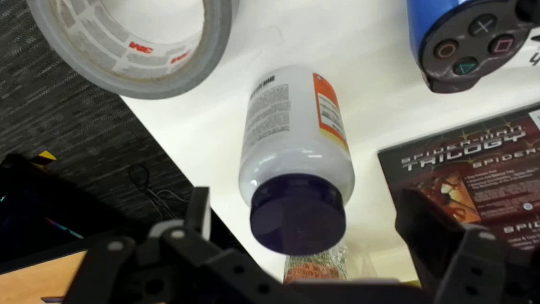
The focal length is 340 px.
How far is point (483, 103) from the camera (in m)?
0.233
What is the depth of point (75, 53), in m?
0.190
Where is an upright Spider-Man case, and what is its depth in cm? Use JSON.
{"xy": [469, 180], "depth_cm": 22.3}
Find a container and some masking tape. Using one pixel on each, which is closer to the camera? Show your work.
Container: at (293, 130), depth ~ 17.1 cm
Masking tape: at (161, 84), depth ~ 19.9 cm
Comparison: 17.1 < 19.9
Closer: container
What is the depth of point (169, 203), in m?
1.501
